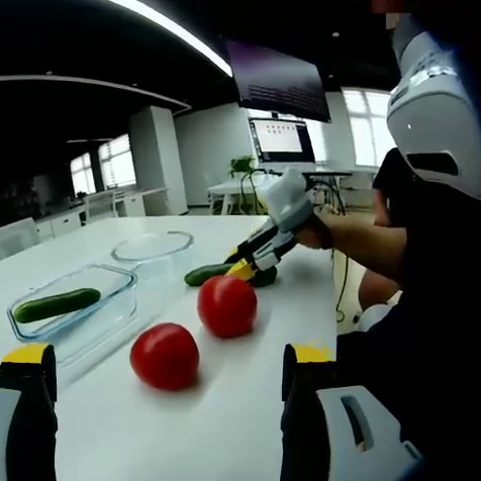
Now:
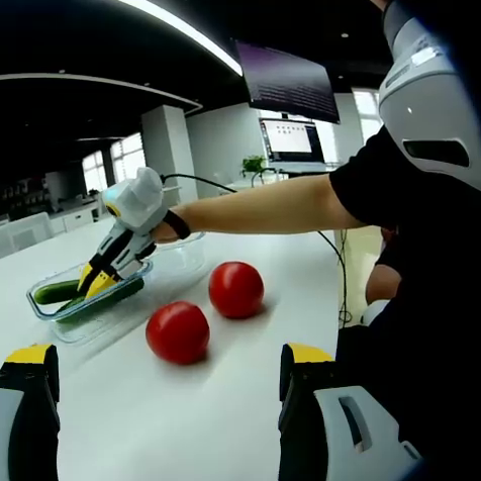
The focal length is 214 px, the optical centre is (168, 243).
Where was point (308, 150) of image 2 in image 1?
[299, 149]
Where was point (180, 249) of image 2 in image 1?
[166, 260]
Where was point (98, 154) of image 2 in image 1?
[86, 156]
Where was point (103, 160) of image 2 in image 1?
[91, 162]
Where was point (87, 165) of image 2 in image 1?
[75, 167]
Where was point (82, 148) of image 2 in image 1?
[70, 150]
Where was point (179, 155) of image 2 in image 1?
[167, 156]
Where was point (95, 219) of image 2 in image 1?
[83, 223]
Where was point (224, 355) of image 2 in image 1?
[215, 378]
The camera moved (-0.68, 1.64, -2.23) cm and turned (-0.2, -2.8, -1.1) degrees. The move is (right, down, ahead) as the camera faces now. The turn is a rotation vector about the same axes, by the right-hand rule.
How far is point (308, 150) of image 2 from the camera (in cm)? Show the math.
Same point in image 1: (299, 149)
Lens distortion: too large to triangulate
Depth ≈ 80.3 cm
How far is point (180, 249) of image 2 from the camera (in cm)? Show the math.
Same point in image 1: (166, 260)
Lens distortion: small
Without the rotation = (166, 260) rotated by (0.2, 2.8, 1.1) degrees = (176, 259)
Shift in y = 259 - 249 = 10 px
Pixels from centre = 259 - 243 = 16 px
Depth = (focal length * move down - pixels from centre * move ahead) / shift = (214 * 1.64 - 16 * (-2.23)) / 10 = (350.96 - (-35.68)) / 10 = 386.64 / 10 = 38.7 cm
